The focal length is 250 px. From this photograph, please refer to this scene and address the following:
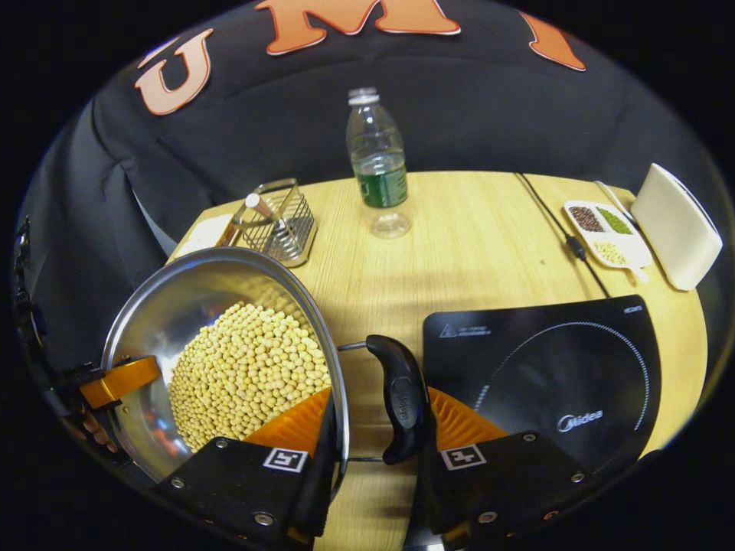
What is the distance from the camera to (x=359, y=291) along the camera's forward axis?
280 millimetres

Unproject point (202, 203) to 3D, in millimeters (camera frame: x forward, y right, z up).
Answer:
(635, -534, 269)

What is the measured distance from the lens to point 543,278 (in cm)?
24.5

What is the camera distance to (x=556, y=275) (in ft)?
0.795

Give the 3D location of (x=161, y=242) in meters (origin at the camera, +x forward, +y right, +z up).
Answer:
(0.559, -0.638, 0.123)

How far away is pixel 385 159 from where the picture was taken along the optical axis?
0.240m

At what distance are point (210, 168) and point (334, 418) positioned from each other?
75.8 centimetres

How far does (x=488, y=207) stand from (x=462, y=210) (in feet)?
0.151

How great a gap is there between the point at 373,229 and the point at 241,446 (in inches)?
12.09

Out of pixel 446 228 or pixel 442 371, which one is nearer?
pixel 442 371

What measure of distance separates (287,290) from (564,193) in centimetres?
51.7

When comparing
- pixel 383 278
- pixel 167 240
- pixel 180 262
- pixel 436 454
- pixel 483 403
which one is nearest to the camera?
pixel 436 454

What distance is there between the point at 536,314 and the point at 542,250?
0.151 metres

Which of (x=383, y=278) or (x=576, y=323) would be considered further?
(x=383, y=278)

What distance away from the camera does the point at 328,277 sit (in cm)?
30.2

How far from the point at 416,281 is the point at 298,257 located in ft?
0.511

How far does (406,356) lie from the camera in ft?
0.421

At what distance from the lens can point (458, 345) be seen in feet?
0.580

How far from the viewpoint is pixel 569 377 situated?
13.3 cm

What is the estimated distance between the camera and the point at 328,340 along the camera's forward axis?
0.394 ft

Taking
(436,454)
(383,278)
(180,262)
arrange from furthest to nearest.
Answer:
(383,278) > (180,262) > (436,454)

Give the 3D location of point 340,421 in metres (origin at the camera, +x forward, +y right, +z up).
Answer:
(0.096, -0.013, -0.077)

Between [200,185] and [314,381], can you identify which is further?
[200,185]
